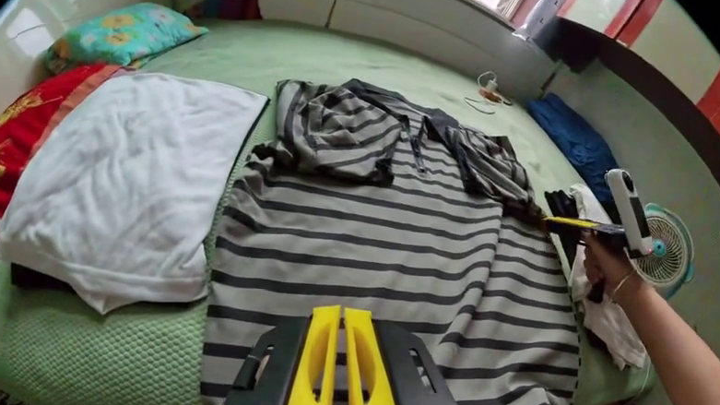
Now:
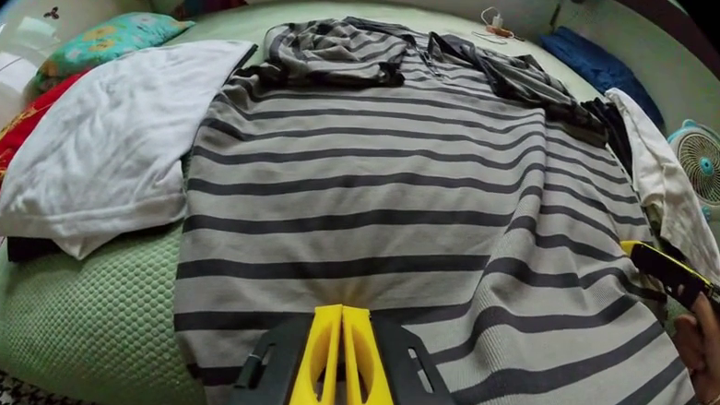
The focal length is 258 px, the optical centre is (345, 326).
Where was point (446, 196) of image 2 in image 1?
[407, 308]
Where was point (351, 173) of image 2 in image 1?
[341, 284]
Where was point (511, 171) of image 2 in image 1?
[460, 281]
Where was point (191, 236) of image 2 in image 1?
[216, 322]
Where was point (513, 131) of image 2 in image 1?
[470, 238]
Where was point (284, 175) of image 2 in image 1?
[290, 276]
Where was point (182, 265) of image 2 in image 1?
[208, 344]
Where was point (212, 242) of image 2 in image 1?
[235, 330]
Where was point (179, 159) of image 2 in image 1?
[202, 242]
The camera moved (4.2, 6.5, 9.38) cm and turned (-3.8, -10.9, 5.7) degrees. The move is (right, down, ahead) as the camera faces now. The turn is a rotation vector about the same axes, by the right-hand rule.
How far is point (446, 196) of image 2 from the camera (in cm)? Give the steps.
Match in image 1: (407, 308)
Lens distortion: too large to triangulate
Depth by eye ~ 20.6 cm
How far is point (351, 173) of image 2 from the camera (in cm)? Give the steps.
Match in image 1: (341, 284)
Lens distortion: too large to triangulate
Depth by eye ~ 21.3 cm
